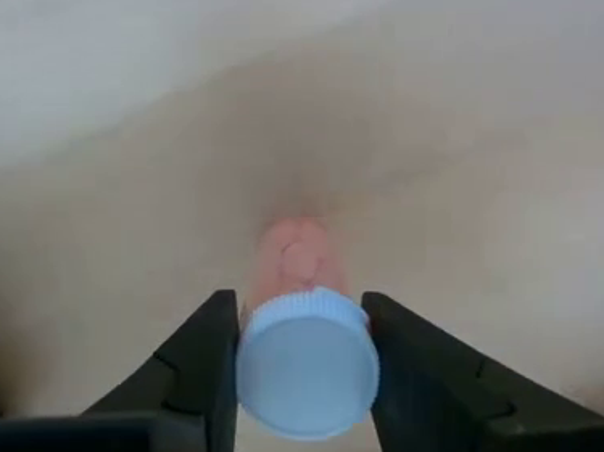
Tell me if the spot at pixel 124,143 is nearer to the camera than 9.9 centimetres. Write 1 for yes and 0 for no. 0
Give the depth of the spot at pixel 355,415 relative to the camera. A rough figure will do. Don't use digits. nine centimetres
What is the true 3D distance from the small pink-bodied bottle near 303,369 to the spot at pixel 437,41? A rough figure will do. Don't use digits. ten centimetres
